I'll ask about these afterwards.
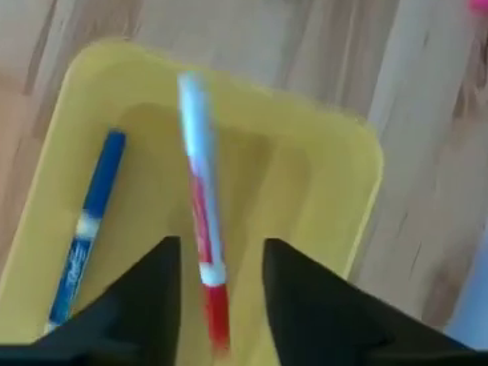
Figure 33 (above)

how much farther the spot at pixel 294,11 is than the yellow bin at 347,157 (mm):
42
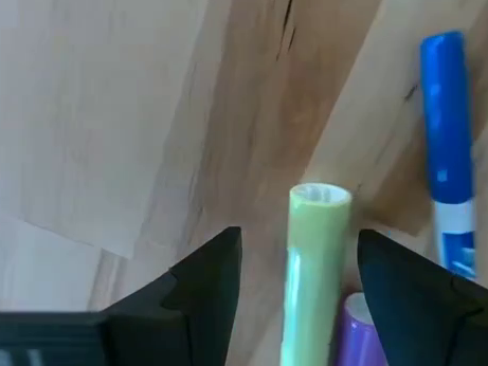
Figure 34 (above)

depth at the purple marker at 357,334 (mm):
111
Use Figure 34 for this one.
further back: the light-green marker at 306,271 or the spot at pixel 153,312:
light-green marker at 306,271
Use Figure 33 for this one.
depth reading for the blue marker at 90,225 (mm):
208
